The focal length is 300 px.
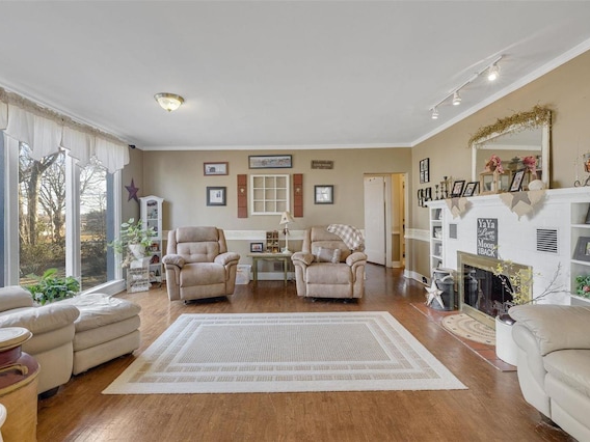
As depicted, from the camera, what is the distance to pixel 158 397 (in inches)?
78.7

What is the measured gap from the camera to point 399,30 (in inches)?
84.3

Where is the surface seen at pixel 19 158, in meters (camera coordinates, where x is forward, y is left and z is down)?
(3.02, 2.85, -0.65)

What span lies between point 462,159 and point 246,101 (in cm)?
285

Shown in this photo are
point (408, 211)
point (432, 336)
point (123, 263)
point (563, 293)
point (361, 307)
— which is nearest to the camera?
point (563, 293)

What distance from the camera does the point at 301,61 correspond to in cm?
253

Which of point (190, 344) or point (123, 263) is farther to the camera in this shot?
point (123, 263)

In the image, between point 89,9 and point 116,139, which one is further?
point 116,139

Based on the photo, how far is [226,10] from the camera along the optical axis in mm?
1908

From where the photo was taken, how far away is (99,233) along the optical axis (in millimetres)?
4337

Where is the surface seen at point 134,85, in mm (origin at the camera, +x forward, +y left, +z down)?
(2903, 1575, -1329)

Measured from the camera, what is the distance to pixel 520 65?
2726mm

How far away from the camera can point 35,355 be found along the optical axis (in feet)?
6.27

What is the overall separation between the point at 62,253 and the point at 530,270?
5058 millimetres

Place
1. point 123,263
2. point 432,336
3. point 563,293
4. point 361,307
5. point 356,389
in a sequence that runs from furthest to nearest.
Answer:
point 123,263, point 361,307, point 432,336, point 563,293, point 356,389

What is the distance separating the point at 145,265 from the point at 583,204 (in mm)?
5252

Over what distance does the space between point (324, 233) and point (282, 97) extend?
2249mm

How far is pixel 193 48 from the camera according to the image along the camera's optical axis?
2.30m

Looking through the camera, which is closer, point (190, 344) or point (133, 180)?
point (190, 344)

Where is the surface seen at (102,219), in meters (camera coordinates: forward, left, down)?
(4.43, 2.89, -0.02)

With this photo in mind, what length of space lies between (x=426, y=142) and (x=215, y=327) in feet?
14.0

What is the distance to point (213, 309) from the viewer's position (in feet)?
12.5

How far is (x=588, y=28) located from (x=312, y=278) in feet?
11.2
